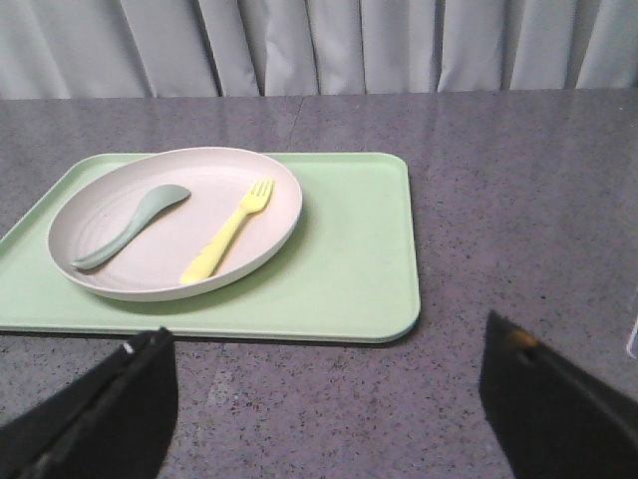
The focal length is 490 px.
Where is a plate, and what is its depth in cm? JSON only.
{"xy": [145, 271], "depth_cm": 41.6}
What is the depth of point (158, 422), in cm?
10.5
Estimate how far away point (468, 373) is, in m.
0.323
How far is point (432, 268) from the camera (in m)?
0.406
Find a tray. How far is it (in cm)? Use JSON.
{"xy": [342, 279], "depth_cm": 39.8}
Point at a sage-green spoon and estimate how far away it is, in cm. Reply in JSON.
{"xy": [164, 195], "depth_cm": 48.3}
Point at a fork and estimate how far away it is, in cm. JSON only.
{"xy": [202, 266], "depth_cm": 41.1}
